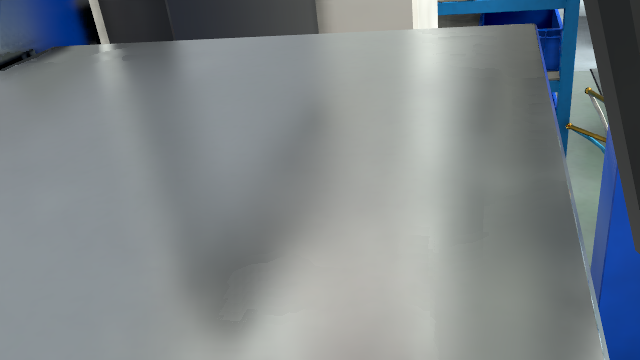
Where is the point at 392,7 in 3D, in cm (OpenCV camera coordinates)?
(16.2, -38.4, 131.0)

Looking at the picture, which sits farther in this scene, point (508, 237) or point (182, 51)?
point (182, 51)

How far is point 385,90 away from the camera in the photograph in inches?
15.26

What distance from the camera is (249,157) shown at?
1.040 ft

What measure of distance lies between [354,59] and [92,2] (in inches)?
17.87

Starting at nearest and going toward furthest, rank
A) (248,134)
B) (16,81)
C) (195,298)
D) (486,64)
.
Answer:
(195,298)
(248,134)
(486,64)
(16,81)

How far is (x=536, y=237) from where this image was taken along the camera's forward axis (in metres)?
0.222

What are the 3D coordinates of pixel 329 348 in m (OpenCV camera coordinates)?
(0.003, 0.052, 0.182)

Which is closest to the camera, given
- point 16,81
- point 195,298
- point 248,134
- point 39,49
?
point 195,298

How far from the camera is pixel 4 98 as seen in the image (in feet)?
1.552

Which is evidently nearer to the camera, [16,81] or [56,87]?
[56,87]

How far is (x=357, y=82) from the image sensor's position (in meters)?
0.409

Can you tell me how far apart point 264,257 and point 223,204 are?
52mm

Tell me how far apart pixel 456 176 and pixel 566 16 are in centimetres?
183.0

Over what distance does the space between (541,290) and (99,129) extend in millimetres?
295

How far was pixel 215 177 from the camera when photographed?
0.983 ft

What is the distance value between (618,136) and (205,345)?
5.32 inches

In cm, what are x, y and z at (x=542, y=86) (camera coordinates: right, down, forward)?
(13.7, -5.8, 36.2)

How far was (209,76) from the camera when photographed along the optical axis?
1.519 ft

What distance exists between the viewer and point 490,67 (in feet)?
1.330

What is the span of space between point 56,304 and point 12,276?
35 mm

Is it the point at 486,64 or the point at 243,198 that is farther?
the point at 486,64

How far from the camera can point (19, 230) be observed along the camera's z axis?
273 mm
